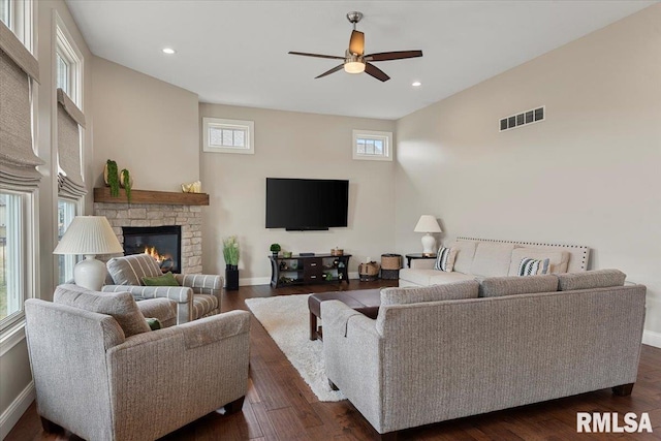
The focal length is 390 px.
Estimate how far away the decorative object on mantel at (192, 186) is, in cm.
594.9
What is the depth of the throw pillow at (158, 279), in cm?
360.4
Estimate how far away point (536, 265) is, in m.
4.285
